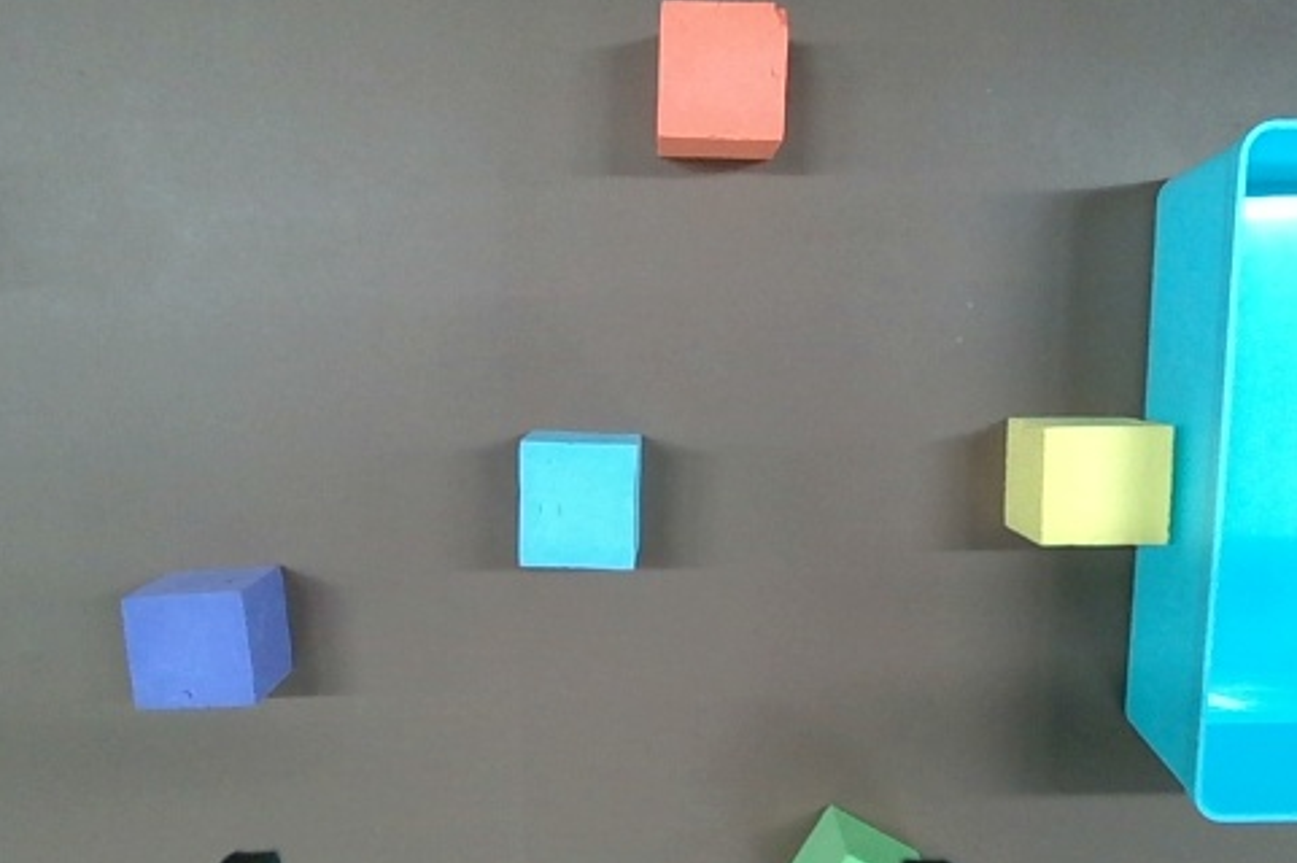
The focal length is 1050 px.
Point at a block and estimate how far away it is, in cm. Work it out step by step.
Location: (721, 47)
Edge pixels: (659, 79), (786, 79)
Apparent size = 786 - 659 = 127 px
Physical size ≈ 5.9 cm
Distance from the camera = focal length · physical size / apparent size = 1050 · 5.9 / 127 = 48.8 cm
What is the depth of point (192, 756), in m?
0.594
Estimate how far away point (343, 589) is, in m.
0.579
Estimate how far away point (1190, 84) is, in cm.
53.8
